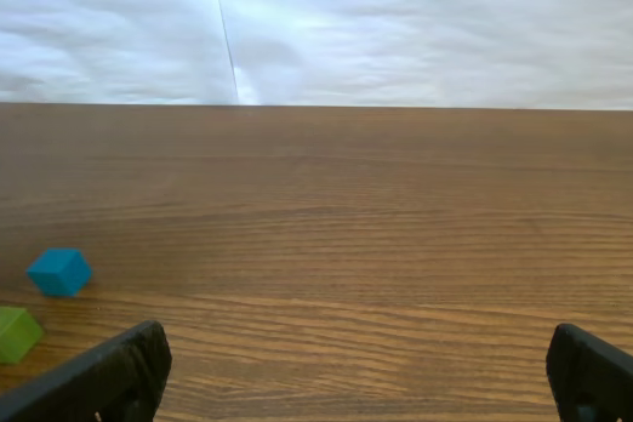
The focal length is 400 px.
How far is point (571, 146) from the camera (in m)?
0.493
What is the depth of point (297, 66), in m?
0.571
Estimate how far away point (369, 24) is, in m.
0.528
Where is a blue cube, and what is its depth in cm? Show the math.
Pixel: (60, 272)
Endpoints: (45, 252), (77, 291)
Span in the image = √((77 − 45)² + (291 − 252)²) = 50 px
Physical span ≈ 4.0 cm
Distance from the camera = focal length × physical span / span in the image = 400 × 4.0 / 50 = 32.0 cm
